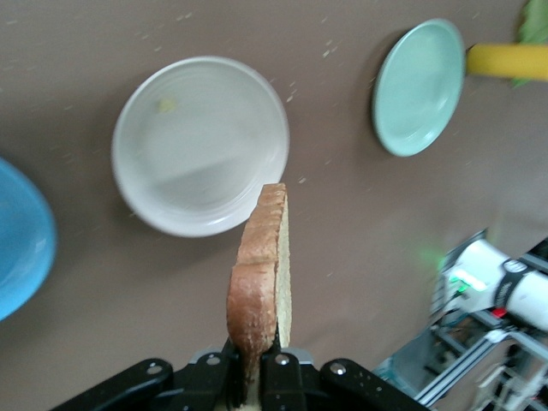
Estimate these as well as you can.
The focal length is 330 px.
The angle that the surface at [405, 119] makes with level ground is 4 degrees.
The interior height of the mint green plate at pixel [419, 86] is 21 mm.
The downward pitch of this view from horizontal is 50 degrees.
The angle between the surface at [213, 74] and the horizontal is 22 degrees.
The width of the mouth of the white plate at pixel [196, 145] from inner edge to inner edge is 187 mm.
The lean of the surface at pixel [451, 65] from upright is 58 degrees.
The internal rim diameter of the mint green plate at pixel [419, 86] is 180 mm.
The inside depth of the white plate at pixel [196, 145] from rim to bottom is 17 mm.
